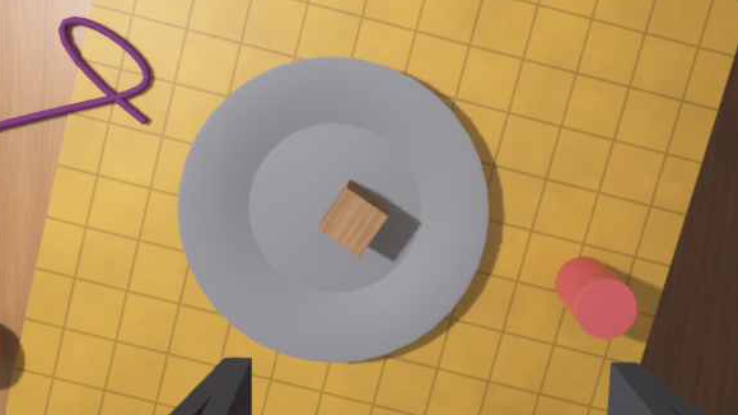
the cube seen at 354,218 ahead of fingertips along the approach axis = 28 centimetres
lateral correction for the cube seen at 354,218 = left
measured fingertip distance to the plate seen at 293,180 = 32 centimetres
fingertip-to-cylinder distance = 30 centimetres
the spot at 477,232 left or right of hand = right
